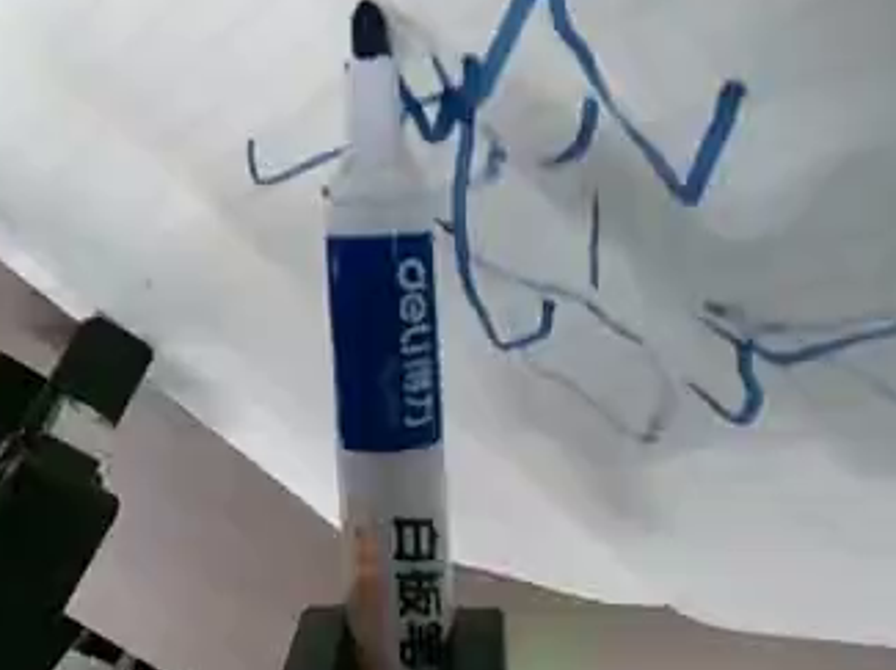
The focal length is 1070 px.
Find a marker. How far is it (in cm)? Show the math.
Pixel: (376, 202)
Edges: (339, 469), (441, 464)
Apparent span = √((441 − 339)² + (469 − 464)²) = 102 px
True span ≈ 1.3 cm
Distance from the camera = focal length × true span ÷ apparent span = 1070 × 1.3 ÷ 102 = 13.6 cm
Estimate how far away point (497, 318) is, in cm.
18.5
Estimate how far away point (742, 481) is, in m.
0.19
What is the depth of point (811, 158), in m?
0.12
